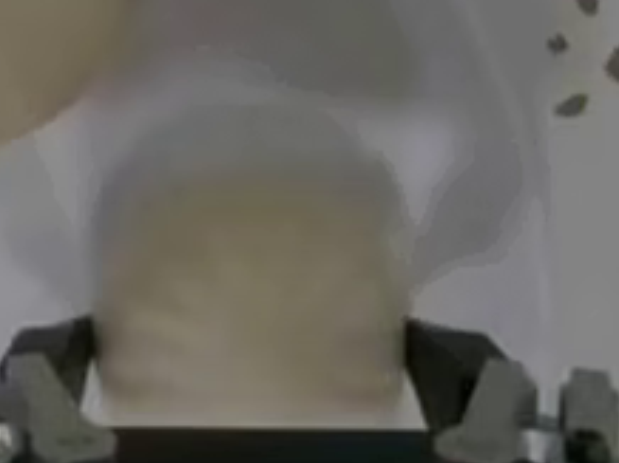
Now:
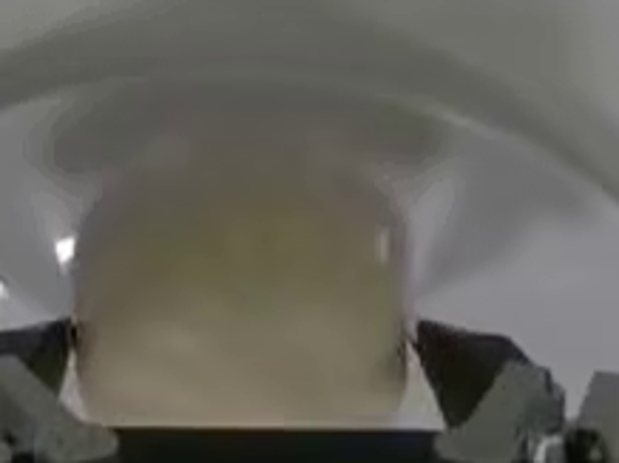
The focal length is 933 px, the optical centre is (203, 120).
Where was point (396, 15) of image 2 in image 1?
out of view
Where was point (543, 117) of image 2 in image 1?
out of view
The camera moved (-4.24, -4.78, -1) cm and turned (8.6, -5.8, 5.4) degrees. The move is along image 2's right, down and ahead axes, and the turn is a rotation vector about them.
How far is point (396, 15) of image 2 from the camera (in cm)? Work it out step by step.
Match in image 1: out of view, so can't triangulate
Depth: about 24.8 cm
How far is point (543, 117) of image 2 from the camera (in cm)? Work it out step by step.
Match in image 1: out of view, so can't triangulate
Depth: about 24.8 cm
